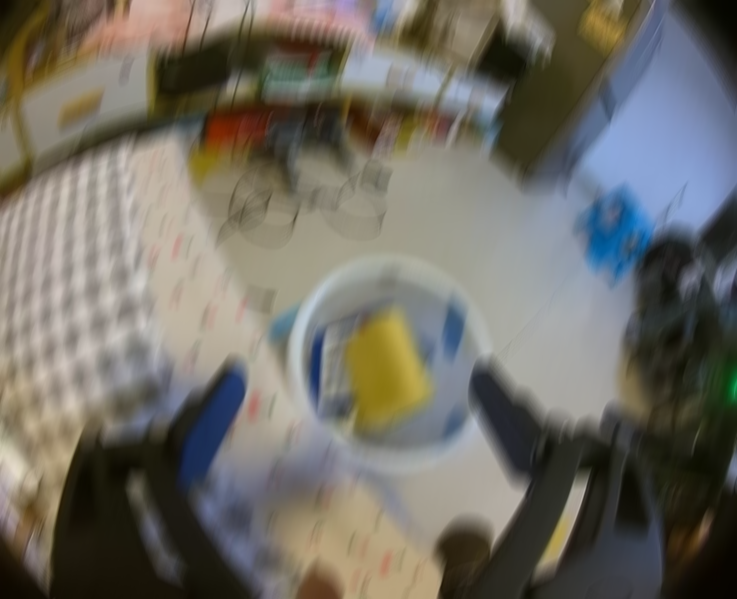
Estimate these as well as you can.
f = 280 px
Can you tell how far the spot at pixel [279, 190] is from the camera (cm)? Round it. I'd say 70 cm.
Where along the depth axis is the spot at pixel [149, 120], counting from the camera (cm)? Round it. About 49 cm.
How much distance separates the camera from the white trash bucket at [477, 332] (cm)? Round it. The camera is 26 cm from the white trash bucket at [477, 332].
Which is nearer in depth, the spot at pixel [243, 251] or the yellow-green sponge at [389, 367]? Closer: the yellow-green sponge at [389, 367]
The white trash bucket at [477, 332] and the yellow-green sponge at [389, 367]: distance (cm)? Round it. I get 10 cm.
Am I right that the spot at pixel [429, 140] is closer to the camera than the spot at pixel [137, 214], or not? no
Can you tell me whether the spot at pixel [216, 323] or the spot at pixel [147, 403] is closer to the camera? The closer one is the spot at pixel [147, 403].
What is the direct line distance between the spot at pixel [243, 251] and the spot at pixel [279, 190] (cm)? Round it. They're about 22 cm apart.
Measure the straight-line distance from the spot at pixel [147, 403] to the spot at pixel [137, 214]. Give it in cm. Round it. I'd say 18 cm.
